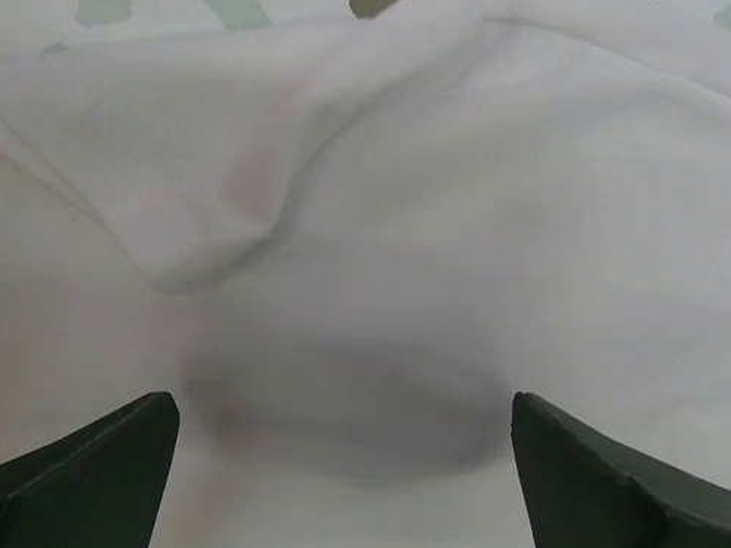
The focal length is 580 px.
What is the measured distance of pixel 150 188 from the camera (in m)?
0.160

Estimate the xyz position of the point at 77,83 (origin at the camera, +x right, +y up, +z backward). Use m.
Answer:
(-0.076, 0.050, -0.155)

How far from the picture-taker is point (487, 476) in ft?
0.582

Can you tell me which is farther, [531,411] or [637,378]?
[637,378]

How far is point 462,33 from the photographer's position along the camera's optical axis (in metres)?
0.154

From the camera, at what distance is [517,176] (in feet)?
0.529

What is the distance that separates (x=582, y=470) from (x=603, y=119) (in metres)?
0.101

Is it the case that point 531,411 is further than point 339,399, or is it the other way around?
point 339,399

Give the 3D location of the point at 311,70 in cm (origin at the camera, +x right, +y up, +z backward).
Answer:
(-1.4, 5.3, -15.6)

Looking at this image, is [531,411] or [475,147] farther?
[475,147]

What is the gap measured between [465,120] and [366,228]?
0.040 m

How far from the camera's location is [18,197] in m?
0.160

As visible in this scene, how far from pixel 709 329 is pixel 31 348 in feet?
0.660

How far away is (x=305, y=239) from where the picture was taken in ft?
0.536

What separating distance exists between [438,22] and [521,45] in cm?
2.3

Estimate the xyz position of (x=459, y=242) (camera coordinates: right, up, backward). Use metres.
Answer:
(0.027, 0.009, -0.164)

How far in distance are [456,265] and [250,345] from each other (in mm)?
64

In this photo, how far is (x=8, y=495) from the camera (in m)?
0.081

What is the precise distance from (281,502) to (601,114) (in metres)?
0.148

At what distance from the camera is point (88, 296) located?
0.165 meters

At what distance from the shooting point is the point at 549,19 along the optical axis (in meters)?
0.154
